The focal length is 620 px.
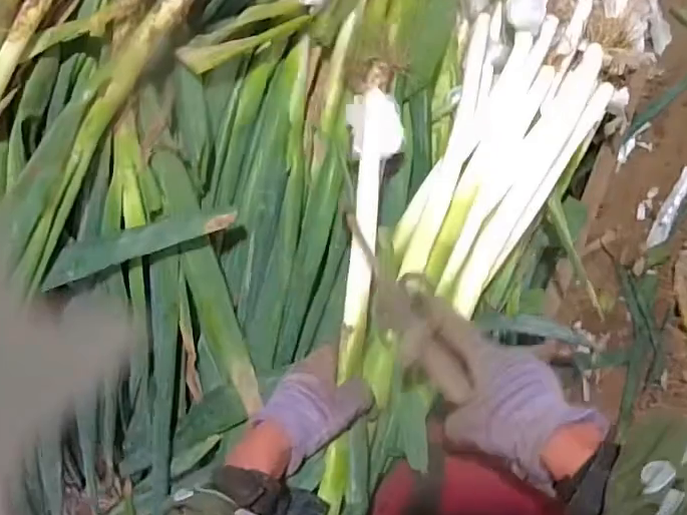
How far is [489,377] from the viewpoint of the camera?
450 mm

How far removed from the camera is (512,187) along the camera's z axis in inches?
24.09

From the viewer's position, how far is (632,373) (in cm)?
118.8

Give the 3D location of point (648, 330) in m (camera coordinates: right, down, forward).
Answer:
(0.619, 0.163, 1.153)

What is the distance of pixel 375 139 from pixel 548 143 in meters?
0.195

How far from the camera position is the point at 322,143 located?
0.634 meters

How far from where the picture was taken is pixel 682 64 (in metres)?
1.050

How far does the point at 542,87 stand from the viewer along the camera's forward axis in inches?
25.44

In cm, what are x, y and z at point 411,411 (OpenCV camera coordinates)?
(6.0, 14.3, 55.7)

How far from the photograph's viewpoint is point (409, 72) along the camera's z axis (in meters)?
0.633

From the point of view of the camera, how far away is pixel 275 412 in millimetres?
472

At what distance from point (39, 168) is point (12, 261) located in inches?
3.35

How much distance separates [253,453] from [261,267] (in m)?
0.226

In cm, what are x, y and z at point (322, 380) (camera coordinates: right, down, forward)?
(-1.8, 10.0, 49.3)

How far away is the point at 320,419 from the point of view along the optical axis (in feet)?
1.526
